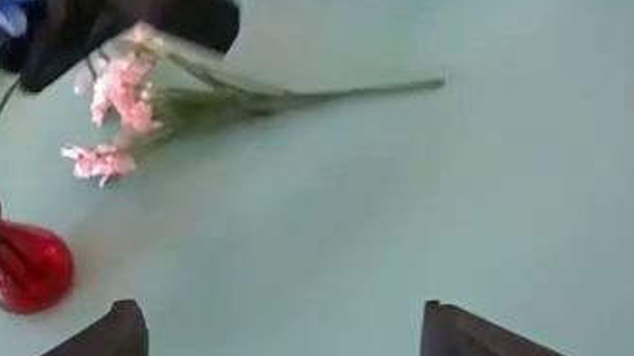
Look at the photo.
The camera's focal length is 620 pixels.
[INFO] point [96, 167] z-depth: 20.0 in
[INFO] range to point [610, 20]: 21.5 in
[INFO] sensor-to-point [633, 307] distance: 16.0 in
